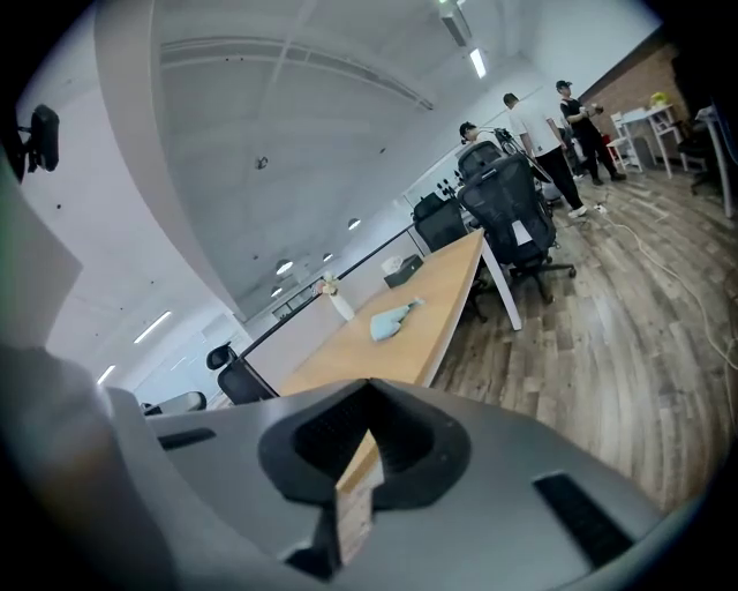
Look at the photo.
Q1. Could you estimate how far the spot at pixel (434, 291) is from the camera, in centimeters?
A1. 60.4 centimeters

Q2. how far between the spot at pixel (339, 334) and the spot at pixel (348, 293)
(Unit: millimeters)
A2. 334 millimeters

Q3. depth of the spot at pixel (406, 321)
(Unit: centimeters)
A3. 55.3 centimeters

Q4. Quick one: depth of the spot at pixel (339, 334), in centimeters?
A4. 94.6 centimeters

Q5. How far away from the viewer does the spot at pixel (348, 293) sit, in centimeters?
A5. 119.3 centimeters

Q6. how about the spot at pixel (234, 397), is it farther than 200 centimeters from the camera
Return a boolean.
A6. False

